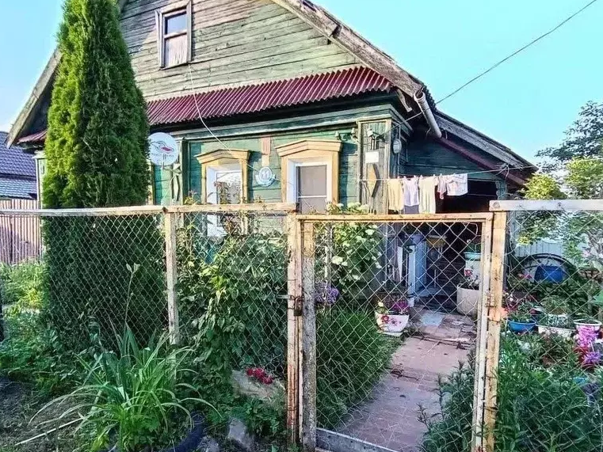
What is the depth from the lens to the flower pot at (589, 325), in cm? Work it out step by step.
Edge pixels: (574, 325), (600, 325)
Actual size parallel to the image plane ≈ 15.0 cm
Apparent size = 600 − 574 = 26 px
Focal length ≈ 370 px
Distance = focal length × actual size ÷ apparent size = 370 × 15.0 ÷ 26 = 213.5 cm
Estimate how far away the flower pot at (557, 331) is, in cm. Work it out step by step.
Edge pixels: (537, 330), (572, 334)
Actual size parallel to the image plane ≈ 22.2 cm
Apparent size = √((572 − 537)² + (334 − 330)²) = 35 px
Distance = focal length × actual size ÷ apparent size = 370 × 22.2 ÷ 35 = 234.7 cm
